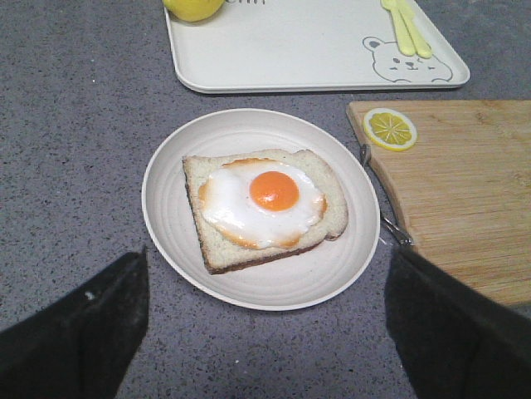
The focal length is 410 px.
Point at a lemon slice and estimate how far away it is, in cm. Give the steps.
Pixel: (390, 129)
Endpoints: (363, 118), (415, 139)
Apparent size = sqrt((415 - 363)^2 + (139 - 118)^2) = 56 px
Actual size: about 6.1 cm
Distance = focal length * actual size / apparent size = 410 * 6.1 / 56 = 44.7 cm
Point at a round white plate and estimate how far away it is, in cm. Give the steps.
Pixel: (303, 280)
Endpoints: (146, 171), (375, 247)
Apparent size = sqrt((375 - 146)^2 + (247 - 171)^2) = 241 px
Actual size: about 19.4 cm
Distance = focal length * actual size / apparent size = 410 * 19.4 / 241 = 33.0 cm
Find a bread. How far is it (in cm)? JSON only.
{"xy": [224, 257], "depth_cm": 30.5}
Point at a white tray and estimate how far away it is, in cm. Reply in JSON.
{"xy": [259, 46], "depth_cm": 50.0}
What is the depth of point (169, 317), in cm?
28.9
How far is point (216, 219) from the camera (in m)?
0.316
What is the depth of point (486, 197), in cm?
40.7
